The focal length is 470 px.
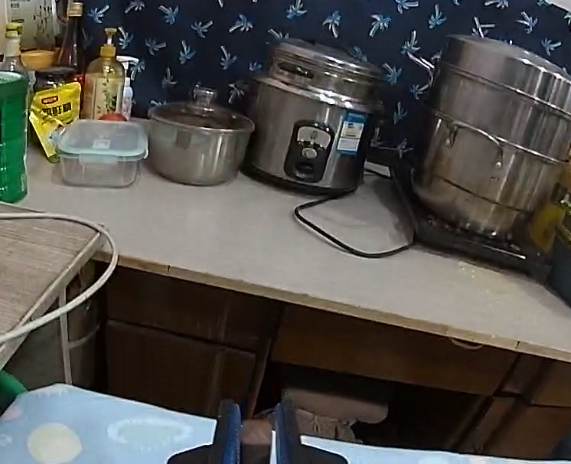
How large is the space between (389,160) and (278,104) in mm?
422

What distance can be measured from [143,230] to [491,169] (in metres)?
0.54

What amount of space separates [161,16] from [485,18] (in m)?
0.74

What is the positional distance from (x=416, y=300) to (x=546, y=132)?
0.37 m

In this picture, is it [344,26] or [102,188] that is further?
[344,26]

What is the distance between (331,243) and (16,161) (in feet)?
1.57

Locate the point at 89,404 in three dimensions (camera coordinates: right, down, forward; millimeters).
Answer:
(-177, 153, 380)

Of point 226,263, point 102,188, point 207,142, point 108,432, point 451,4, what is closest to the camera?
point 108,432

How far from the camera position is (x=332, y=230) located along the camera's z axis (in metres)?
0.75

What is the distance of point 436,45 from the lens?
970mm

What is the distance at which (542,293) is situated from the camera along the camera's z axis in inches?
29.14

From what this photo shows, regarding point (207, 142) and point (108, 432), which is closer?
point (108, 432)

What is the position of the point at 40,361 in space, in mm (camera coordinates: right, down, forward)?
(-346, 176, 583)

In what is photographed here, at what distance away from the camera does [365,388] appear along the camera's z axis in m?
1.08

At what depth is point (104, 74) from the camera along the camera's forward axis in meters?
0.86

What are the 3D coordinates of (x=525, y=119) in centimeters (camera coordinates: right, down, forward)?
(38.4, -19.0, 67.4)

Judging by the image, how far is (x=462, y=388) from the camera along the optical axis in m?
0.76

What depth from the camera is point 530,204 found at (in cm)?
75.5

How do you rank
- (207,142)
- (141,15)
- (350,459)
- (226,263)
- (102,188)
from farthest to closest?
(141,15)
(207,142)
(102,188)
(226,263)
(350,459)

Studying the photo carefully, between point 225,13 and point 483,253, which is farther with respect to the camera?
point 225,13

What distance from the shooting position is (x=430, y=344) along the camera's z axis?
0.71m

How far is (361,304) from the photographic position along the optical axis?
57.2 centimetres

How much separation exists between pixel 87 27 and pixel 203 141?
523 millimetres
